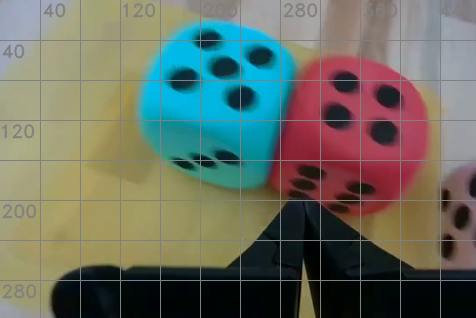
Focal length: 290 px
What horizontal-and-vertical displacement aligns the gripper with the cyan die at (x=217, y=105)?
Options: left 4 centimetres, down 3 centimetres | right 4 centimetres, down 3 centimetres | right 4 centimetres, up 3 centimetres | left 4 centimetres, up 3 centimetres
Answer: left 4 centimetres, up 3 centimetres
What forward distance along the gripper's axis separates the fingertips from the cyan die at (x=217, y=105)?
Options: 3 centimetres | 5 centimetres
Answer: 5 centimetres
